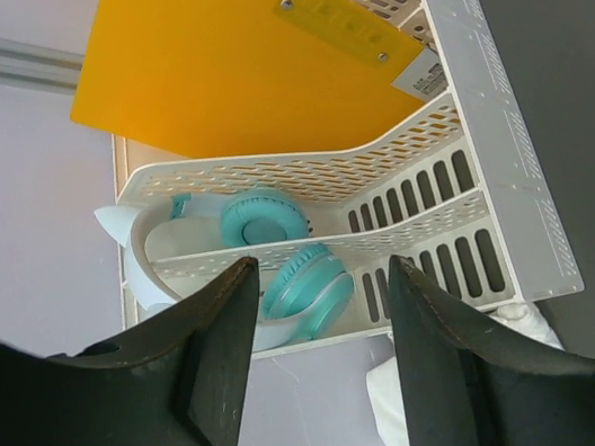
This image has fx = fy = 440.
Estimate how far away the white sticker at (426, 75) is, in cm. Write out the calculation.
Actual size: about 3.6 cm
Opposite edges: (410, 93), (440, 62)
Size in the image = sqrt((440 - 410)^2 + (93 - 62)^2) = 43 px
Distance from the camera = focal length * actual size / size in the image = 440 * 3.6 / 43 = 36.8 cm
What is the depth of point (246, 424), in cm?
41.5
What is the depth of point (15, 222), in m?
0.374
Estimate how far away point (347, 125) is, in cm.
41.5
